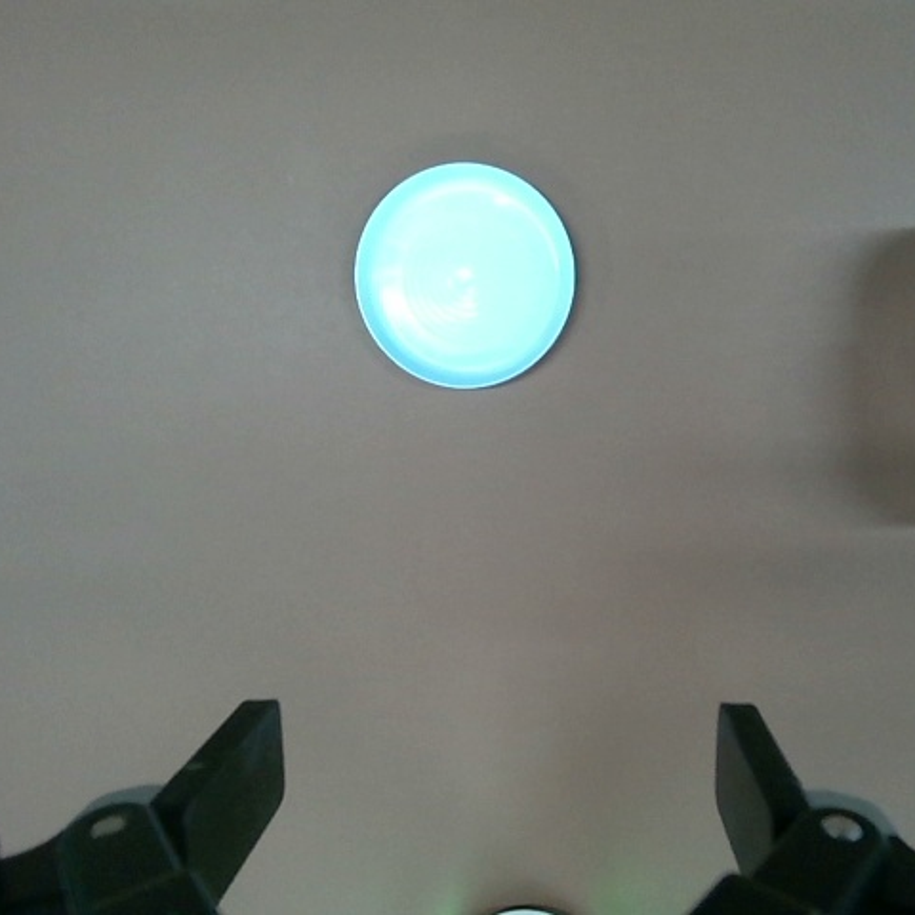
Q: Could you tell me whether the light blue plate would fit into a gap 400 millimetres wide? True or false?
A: true
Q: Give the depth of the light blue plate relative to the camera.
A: about 627 millimetres
